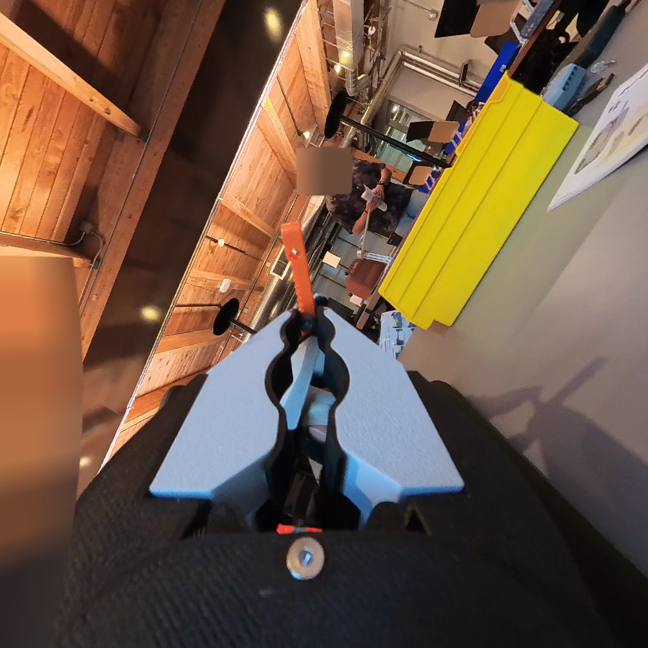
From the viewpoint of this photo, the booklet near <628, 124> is 27cm away.
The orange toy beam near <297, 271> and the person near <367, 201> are 241cm apart.
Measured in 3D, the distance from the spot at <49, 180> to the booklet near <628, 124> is 340cm.
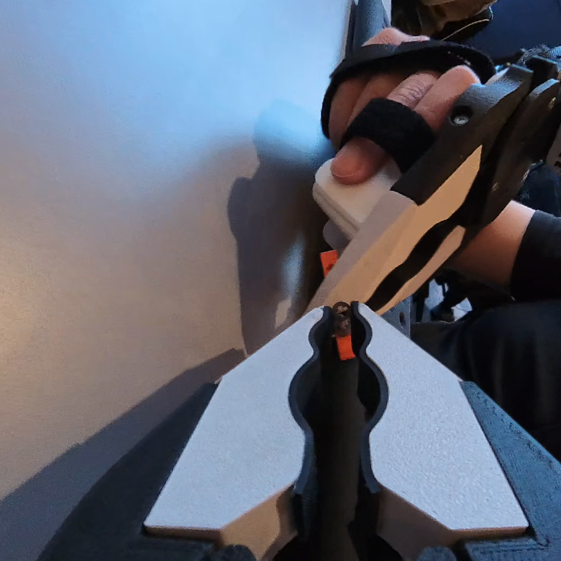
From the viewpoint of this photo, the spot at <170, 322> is 15cm away.
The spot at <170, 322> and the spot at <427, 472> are 11cm apart.
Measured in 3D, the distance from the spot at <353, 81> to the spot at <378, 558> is 24cm.
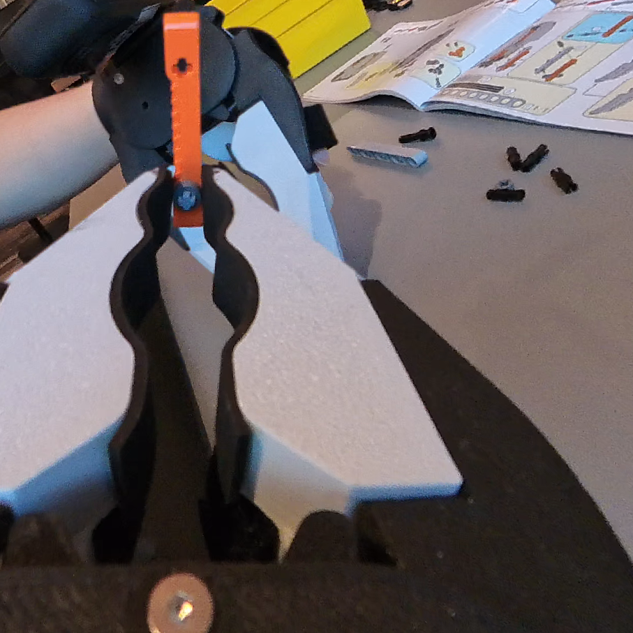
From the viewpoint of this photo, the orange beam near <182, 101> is 13cm away.
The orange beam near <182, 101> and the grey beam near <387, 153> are 25cm apart.
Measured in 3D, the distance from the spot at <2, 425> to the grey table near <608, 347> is 19cm.
